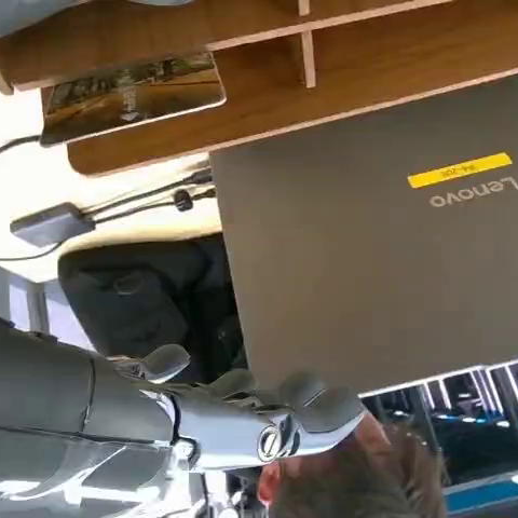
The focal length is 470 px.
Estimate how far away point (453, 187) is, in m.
0.35
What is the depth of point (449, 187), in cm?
34.8
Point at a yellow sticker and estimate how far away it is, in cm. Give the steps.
Position in the image: (459, 168)
Opposite edges: (409, 183), (509, 158)
Size in the image = √((509 - 409)² + (183 - 158)²) = 103 px
True size ≈ 7.7 cm
Depth = focal length · true size / size in the image = 470 · 7.7 / 103 = 35.1 cm
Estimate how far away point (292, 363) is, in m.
0.29
